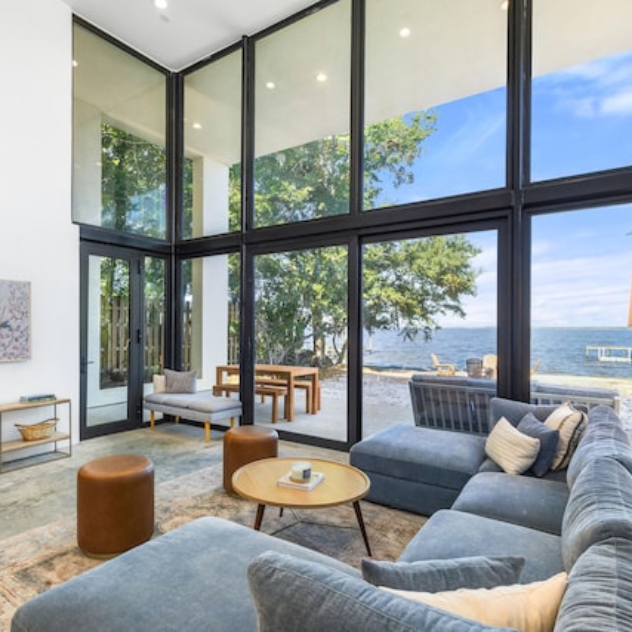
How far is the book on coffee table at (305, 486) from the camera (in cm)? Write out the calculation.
Opposite edges: (277, 483), (324, 479)
Actual span ~ 27.6 cm
Span in the image = sqrt((324 - 277)**2 + (483 - 479)**2) = 47 px
Focal length ~ 440 px
Depth = focal length * actual span / span in the image = 440 * 27.6 / 47 = 258.4 cm
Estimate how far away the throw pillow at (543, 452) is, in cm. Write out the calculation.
Opposite edges: (530, 413), (542, 477)
Actual span ~ 40.7 cm
Span in the image = sqrt((542 - 530)**2 + (477 - 413)**2) = 65 px
Depth = focal length * actual span / span in the image = 440 * 40.7 / 65 = 275.5 cm
